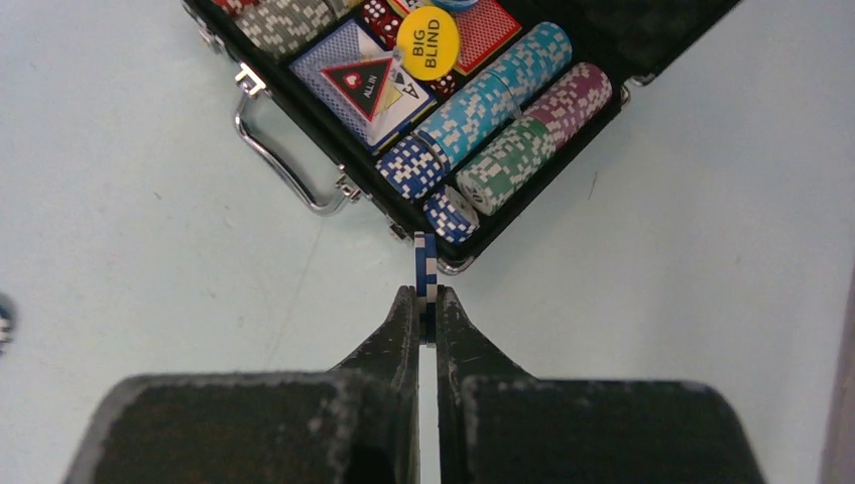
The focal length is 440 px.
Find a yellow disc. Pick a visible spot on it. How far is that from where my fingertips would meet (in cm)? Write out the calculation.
Where the fingertips would meet: at (429, 293), depth: about 14.9 cm
Yellow disc: at (429, 35), depth: about 31.2 cm
Forward = object depth - fingertip depth = 31.2 - 14.9 = 16.3 cm
Right of the fingertips: about -0.1 cm
Down from the fingertips: about -16.7 cm
Distance = sqrt(forward^2 + right^2 + down^2) = sqrt(16.3^2 + (-0.1)^2 + (-16.7)^2) = 23.3 cm
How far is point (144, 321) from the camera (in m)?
0.297
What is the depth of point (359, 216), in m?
0.329
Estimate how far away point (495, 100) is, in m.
0.309
